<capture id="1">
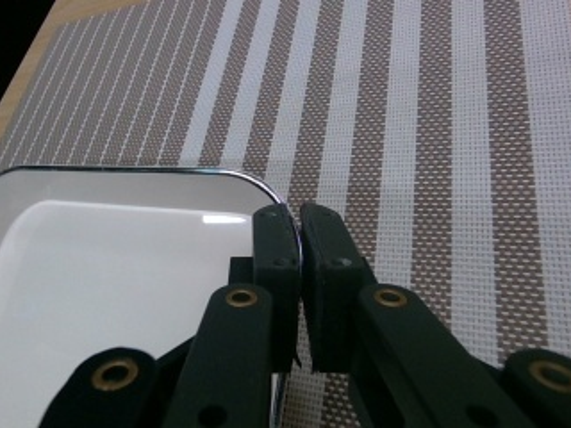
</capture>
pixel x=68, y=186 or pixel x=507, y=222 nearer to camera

Pixel x=507, y=222.

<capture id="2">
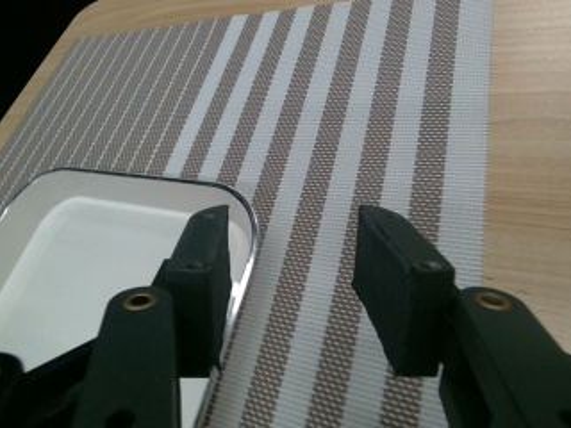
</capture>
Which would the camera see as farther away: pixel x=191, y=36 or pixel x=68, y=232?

Pixel x=191, y=36.

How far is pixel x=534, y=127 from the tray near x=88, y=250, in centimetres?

20.7 cm.

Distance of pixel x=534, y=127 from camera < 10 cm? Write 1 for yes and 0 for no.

0

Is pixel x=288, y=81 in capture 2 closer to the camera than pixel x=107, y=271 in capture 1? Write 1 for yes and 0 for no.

0

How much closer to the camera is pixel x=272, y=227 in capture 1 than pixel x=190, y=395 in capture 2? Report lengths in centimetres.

5.4 cm.

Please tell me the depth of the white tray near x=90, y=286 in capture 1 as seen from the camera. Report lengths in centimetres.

14.5 cm.

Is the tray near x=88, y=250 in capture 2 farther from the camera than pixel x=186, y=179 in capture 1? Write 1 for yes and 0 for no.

1

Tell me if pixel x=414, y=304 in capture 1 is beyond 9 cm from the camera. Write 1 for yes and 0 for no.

0

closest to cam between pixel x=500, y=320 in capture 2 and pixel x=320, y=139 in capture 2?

Pixel x=500, y=320 in capture 2.

